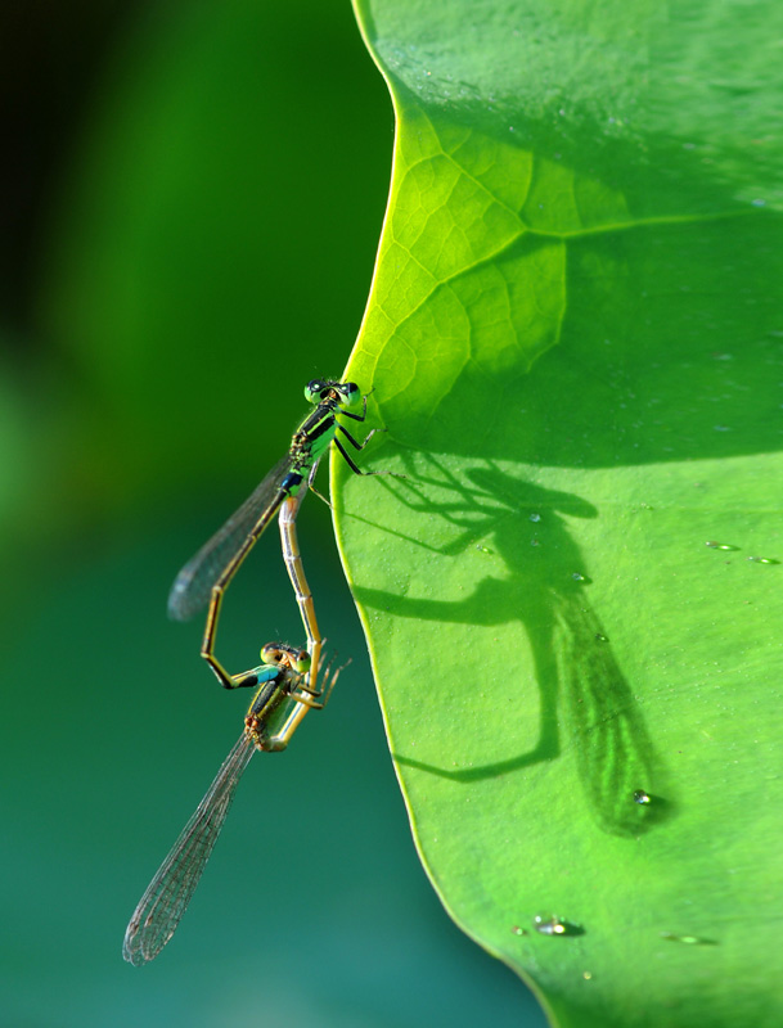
Q1. Does the spot at 224,558 lie farther from the camera than the spot at 433,328?
A1. yes

Q2. I'd like the distance from the camera to the mating damselfly pair. I need it in m. Roughly is fine.
A2. Roughly 0.08m.

Q3. Camera distance of the spot at 355,234 in m? Roughly is fine.
A3. 0.08m or so.

Q4. Can you estimate how far the spot at 22,456 is from the spot at 355,234 in m? Roughly is fine.
A4. Best guess: 0.03m.

Q5. The mating damselfly pair at 277,667 and the spot at 433,328: distance in m? Roughly is fine.
A5. 0.03m or so.

Q6. Compute the depth of the spot at 22,456 in camera coordinates. I need it in m. Roughly is fine.
A6. The depth is 0.09m.

